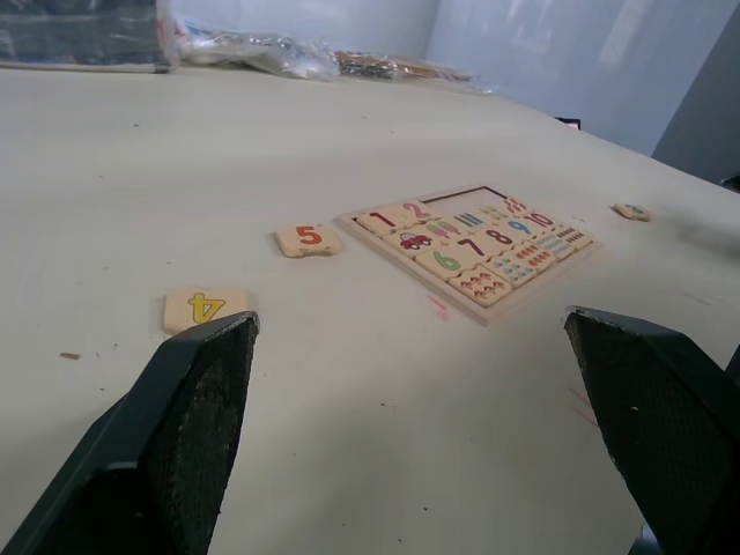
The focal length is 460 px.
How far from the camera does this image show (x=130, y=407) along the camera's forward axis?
0.061m

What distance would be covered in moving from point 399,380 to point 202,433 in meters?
0.139

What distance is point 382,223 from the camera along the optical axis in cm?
31.6

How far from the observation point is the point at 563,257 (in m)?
0.344

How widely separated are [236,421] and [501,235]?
0.296 meters

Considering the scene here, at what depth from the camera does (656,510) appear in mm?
72

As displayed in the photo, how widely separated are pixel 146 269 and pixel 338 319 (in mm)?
98

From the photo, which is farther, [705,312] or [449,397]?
[705,312]

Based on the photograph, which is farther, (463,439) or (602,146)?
(602,146)

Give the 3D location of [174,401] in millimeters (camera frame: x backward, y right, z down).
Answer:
(-62, -27, 17)

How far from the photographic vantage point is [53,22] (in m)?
0.418

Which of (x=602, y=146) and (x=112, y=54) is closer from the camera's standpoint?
(x=112, y=54)

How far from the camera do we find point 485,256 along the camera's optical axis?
12.31 inches

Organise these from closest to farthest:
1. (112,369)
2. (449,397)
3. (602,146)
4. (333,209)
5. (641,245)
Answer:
(112,369) < (449,397) < (333,209) < (641,245) < (602,146)

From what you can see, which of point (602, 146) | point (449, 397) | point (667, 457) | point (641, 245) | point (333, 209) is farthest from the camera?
point (602, 146)

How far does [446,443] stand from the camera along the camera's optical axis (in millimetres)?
179

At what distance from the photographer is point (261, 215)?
0.967 feet

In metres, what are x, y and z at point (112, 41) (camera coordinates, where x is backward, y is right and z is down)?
(-0.458, -0.261, -0.241)

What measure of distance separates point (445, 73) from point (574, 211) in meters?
0.553

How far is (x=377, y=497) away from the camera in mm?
154

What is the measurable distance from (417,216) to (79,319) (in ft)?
0.744

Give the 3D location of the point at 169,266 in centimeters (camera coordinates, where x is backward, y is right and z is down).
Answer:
(-23.0, -10.1, -0.6)

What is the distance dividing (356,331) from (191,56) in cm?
49.8
